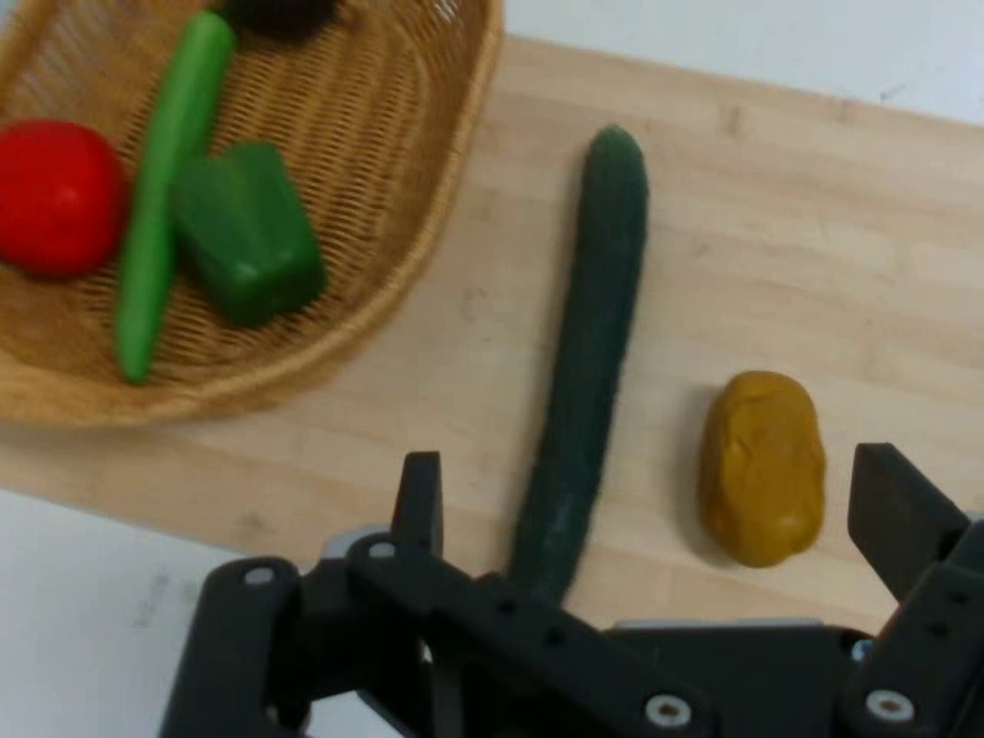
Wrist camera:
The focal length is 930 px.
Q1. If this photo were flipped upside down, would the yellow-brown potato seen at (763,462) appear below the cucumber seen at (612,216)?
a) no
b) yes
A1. a

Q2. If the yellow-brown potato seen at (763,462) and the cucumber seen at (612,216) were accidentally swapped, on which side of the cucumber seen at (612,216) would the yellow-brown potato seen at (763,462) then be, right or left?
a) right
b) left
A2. b

